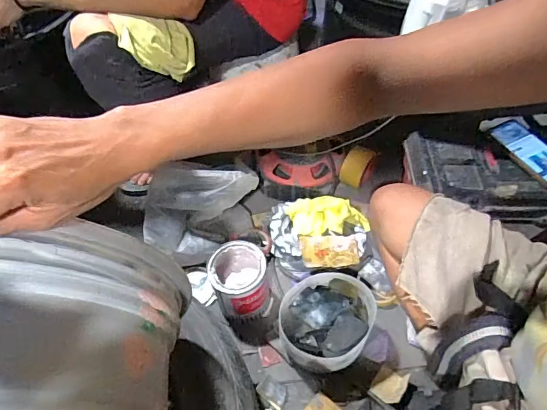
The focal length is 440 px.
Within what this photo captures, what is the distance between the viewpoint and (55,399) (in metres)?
0.341

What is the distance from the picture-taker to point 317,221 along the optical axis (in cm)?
90.9

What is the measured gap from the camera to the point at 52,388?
1.130ft

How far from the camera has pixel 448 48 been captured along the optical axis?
340mm

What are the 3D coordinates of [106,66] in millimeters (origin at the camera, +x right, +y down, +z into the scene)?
(-267, -221, 708)

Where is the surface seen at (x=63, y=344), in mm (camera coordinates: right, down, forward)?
(-174, 115, 368)

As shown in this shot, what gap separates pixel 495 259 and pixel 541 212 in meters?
0.252

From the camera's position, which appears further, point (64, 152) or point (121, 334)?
point (121, 334)

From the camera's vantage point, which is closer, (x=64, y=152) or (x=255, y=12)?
(x=64, y=152)

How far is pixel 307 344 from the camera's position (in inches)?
30.09

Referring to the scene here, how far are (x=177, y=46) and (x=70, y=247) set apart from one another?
448 millimetres

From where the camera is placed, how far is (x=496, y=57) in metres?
0.309

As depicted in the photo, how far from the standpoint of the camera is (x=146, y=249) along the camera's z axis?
45.9 centimetres

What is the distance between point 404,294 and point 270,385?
0.953 feet

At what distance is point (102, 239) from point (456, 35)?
1.151 ft

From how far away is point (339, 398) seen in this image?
2.495ft

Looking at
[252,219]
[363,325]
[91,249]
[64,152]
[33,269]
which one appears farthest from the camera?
[252,219]

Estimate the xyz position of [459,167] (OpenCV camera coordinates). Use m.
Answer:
(0.339, -0.067, 0.802)

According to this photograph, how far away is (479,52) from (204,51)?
646mm

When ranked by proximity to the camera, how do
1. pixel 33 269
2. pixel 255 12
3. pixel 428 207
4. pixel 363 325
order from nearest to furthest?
pixel 33 269 < pixel 428 207 < pixel 363 325 < pixel 255 12

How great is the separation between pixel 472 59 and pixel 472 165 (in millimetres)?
532

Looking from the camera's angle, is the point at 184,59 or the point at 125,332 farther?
the point at 184,59

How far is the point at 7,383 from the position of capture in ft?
1.074
